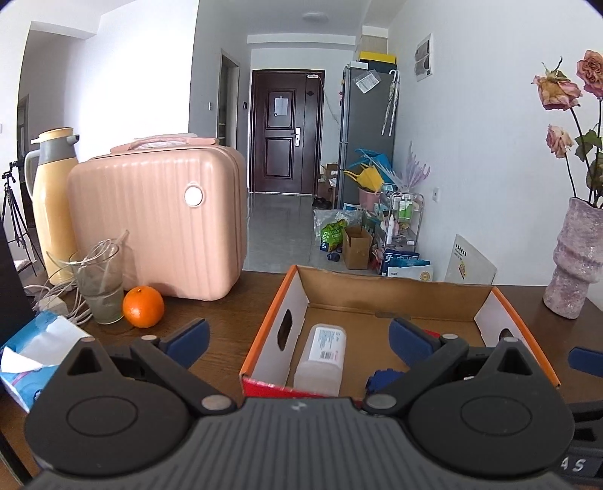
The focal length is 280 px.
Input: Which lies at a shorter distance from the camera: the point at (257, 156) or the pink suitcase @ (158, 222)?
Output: pink suitcase @ (158, 222)
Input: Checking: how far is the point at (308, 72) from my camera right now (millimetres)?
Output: 3881
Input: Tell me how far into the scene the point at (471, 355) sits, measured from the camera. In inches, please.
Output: 3.2
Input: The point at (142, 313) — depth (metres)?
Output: 0.338
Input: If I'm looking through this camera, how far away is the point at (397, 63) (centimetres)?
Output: 234.9
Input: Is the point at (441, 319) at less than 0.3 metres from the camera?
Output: no
